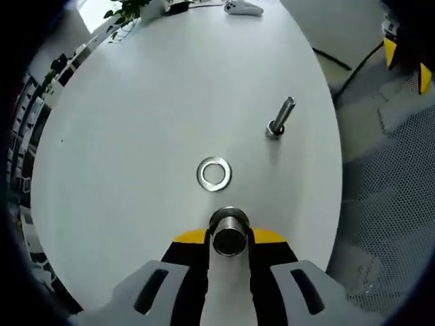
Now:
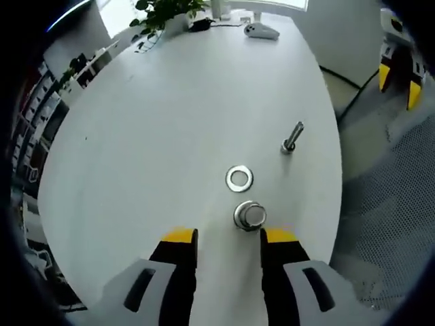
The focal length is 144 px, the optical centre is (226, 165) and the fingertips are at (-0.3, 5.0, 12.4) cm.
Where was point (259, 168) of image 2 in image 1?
[239, 157]
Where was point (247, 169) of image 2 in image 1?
[224, 161]
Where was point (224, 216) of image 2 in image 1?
[200, 222]
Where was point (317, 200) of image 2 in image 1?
[314, 194]
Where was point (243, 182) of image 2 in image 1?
[219, 178]
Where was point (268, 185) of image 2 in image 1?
[253, 178]
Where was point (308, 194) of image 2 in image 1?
[303, 187]
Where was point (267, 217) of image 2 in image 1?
[250, 220]
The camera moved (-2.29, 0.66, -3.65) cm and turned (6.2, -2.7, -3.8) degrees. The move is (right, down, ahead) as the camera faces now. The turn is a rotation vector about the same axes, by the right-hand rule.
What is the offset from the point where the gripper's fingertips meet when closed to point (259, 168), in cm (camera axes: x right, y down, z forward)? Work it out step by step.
Same point in image 1: (239, 157)
Lens distortion: small
With the camera's turn undone = (239, 157) rotated by (-6.2, 2.7, 3.8) degrees = (246, 174)
Shift in x = 246 − 259 = -13 px
Pixels from centre = 246 − 226 = 20 px
Depth = (focal length × move right − pixels from centre × move ahead) / shift = (144 × (-2.29) − 20 × (-3.65)) / (-13) = (-329.76 − (-73)) / (-13) = -256.76 / (-13) = 19.8 cm
Right of the camera = (x − centre x) × depth / focal length = (259 − 226) × 19.8 / 144 = 4.5 cm
Down from the camera = (y − centre y) × depth / focal length = (168 − 165) × 19.8 / 144 = 0.4 cm
Offset = (right, down, depth) − fingertips = (4.5, 0.4, 19.8) − (-0.3, 5.0, 12.4) = (4.8, -4.6, 7.4) cm
Is that point where the fingertips would close? no
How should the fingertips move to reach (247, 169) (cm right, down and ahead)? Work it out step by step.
Same point in image 1: (224, 161)
Lens distortion: small
With the camera's turn undone = (224, 161) rotated by (-6.2, 2.7, 3.8) degrees = (231, 177)
Shift in x = 231 − 247 = -16 px
Pixels from centre = 231 − 226 = 5 px
Depth = (focal length × move right − pixels from centre × move ahead) / shift = (144 × (-2.29) − 5 × (-3.65)) / (-16) = (-329.76 − (-18.25)) / (-16) = -311.51 / (-16) = 19.5 cm
Right of the camera = (x − centre x) × depth / focal length = (247 − 226) × 19.5 / 144 = 2.8 cm
Down from the camera = (y − centre y) × depth / focal length = (169 − 165) × 19.5 / 144 = 0.5 cm
Offset = (right, down, depth) − fingertips = (2.8, 0.5, 19.5) − (-0.3, 5.0, 12.4) = (3.1, -4.5, 7.1) cm
Is that point where the fingertips would close? no
